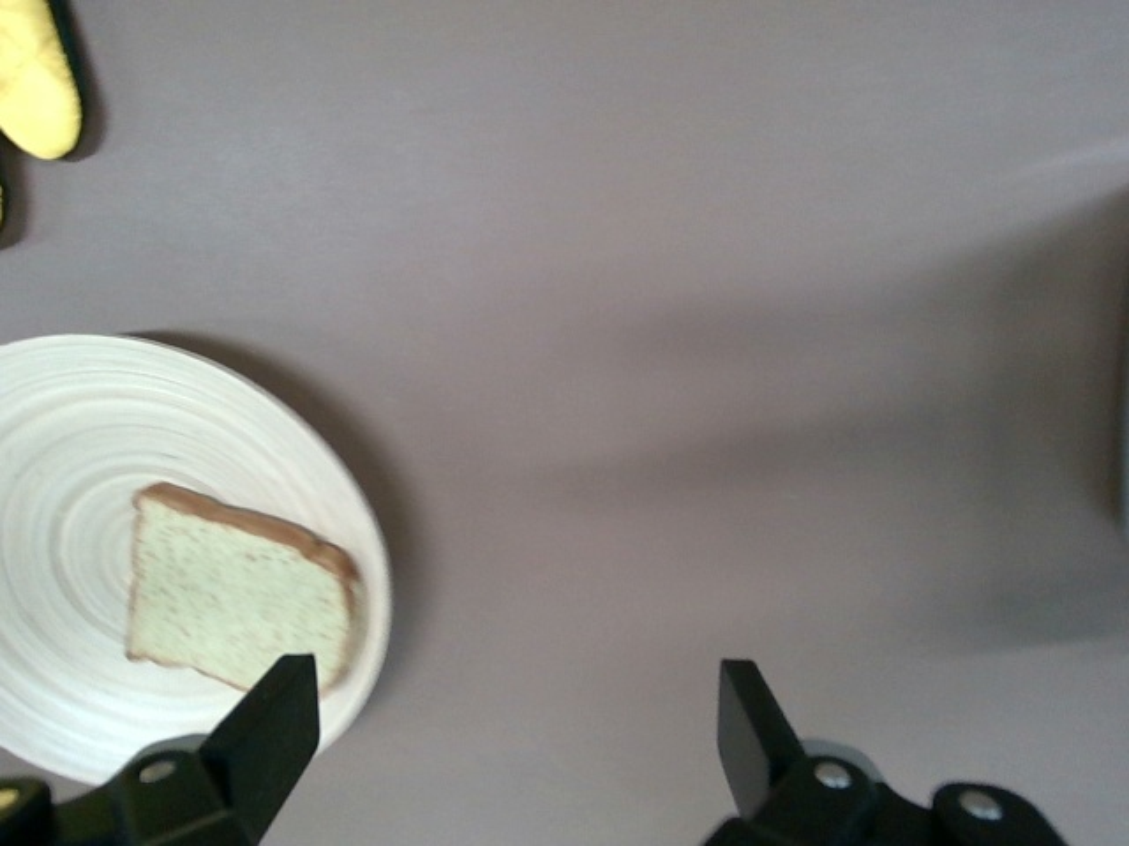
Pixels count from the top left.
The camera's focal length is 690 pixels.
### How wide is the bread at column 240, row 589, so I know how far to open the claw?
A) 5.7 inches B) 22.2 inches C) 2.9 inches D) 11.2 inches
A)

### Find the distance between the bread at column 240, row 589 and the camera.
A) 27.7 inches B) 16.0 inches C) 83.5 inches D) 48.1 inches
B)

### What's the straight distance from the bread at column 240, row 589 over to the plate at column 108, row 415?
A) 5.0 inches B) 10.0 inches
A)

### Tell me how far into the scene the plate sits, measured from the camera.
A) 8.3 inches B) 15.3 inches
B)

